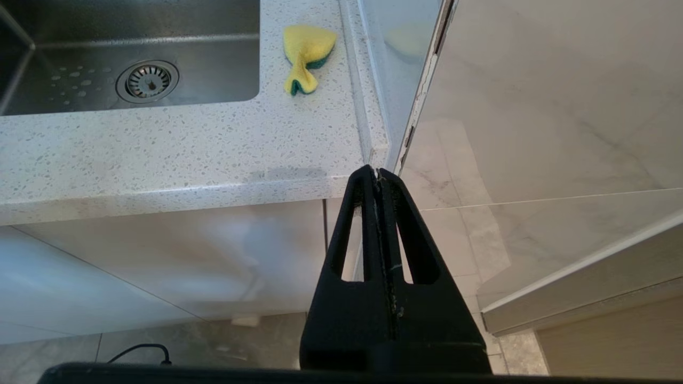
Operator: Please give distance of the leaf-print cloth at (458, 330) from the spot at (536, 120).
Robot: leaf-print cloth not found
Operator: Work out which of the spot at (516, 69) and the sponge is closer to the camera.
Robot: the spot at (516, 69)
